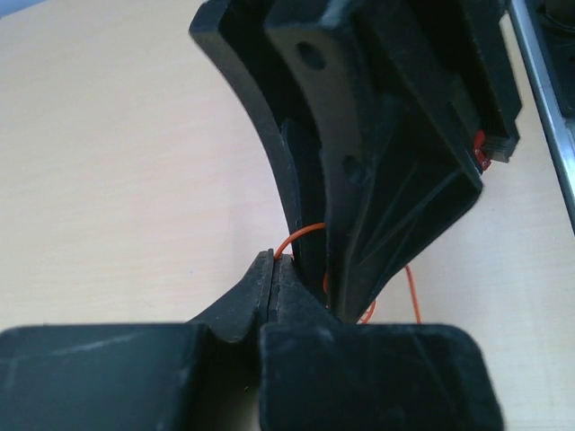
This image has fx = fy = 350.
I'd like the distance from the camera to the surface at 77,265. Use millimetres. Seen from the camera, the surface at 77,265 lies at a depth of 394 mm.
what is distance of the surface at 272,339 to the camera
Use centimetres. The range from the camera to the surface at 272,339 is 3.4 cm.
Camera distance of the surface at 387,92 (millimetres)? The surface at 387,92 appears at a camera distance of 91 mm.
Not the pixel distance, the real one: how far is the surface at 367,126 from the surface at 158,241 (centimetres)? The distance separating the surface at 367,126 and the surface at 158,241 is roughly 32.8 cm.
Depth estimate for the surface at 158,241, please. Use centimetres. The camera sees the surface at 158,241 at a depth of 37.3 cm.
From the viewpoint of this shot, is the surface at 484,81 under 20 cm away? yes
